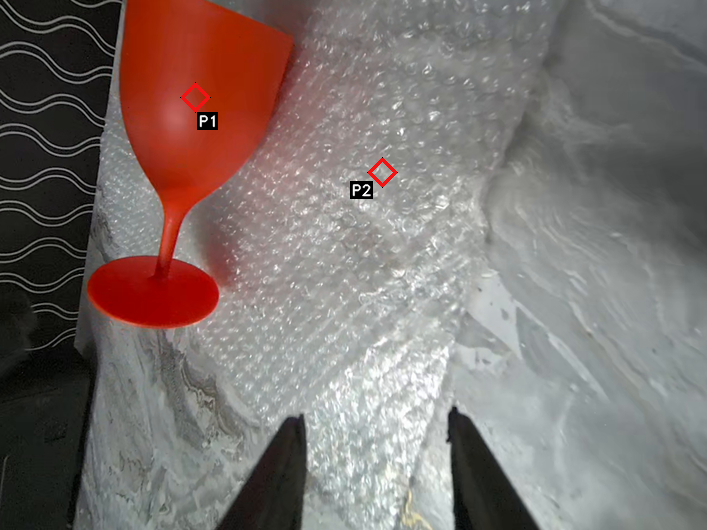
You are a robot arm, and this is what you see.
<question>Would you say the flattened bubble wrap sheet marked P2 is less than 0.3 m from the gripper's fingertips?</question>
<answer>yes</answer>
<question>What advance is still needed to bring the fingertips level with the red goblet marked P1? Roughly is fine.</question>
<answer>0.13 m</answer>
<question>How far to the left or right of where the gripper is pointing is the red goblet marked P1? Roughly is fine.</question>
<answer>0.09 m to the left</answer>
